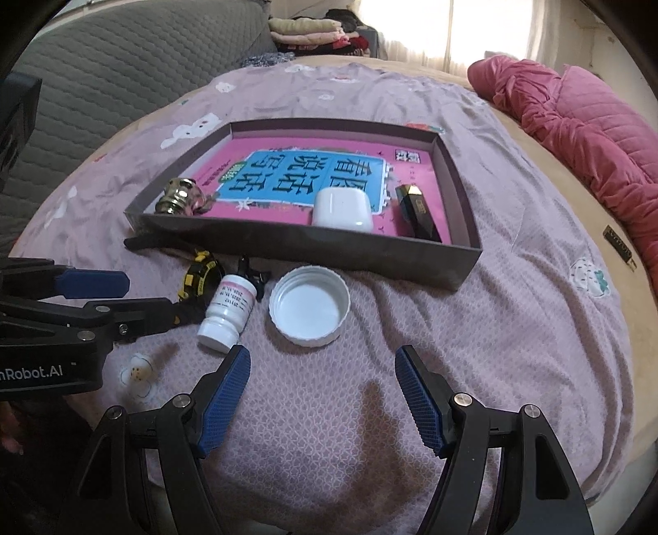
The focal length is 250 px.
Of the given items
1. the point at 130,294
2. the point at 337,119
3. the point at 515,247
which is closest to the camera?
the point at 130,294

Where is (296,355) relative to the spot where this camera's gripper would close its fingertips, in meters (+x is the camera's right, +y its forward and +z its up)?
(-0.018, 0.018, -0.007)

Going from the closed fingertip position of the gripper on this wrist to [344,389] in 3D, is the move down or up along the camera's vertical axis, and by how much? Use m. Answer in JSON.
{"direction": "down", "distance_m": 0.024}

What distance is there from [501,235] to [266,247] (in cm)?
21.6

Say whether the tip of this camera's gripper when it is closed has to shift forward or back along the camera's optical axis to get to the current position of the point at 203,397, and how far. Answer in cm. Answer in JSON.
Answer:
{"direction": "back", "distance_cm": 5.5}

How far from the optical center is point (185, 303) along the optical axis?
144 millimetres

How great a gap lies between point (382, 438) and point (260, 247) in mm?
146

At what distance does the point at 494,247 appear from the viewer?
0.18m

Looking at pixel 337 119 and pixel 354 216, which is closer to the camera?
pixel 354 216

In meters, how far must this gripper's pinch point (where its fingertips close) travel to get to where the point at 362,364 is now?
0.03

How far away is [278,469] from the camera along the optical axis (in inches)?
4.15

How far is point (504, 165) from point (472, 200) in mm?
173

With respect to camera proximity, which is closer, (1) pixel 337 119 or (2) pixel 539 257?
(2) pixel 539 257

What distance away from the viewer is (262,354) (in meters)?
0.15

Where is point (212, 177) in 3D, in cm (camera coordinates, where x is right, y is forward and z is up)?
(-13.0, 25.6, 12.1)

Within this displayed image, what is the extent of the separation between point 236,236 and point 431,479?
0.647ft

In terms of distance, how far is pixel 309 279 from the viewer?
0.17m

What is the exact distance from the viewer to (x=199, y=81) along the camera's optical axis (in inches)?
29.48

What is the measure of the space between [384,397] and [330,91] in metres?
0.61

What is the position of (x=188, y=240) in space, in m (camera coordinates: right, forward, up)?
(-0.113, 0.187, 0.035)

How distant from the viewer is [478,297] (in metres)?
0.16

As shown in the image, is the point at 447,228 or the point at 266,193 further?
the point at 266,193

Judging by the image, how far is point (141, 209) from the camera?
0.20 m

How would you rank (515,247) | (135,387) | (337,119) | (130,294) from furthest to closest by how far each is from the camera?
(337,119) → (515,247) → (130,294) → (135,387)

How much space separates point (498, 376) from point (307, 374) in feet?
0.40

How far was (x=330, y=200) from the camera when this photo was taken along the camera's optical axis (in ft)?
0.60

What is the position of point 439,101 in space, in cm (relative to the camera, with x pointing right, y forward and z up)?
(28.1, 46.1, 44.5)
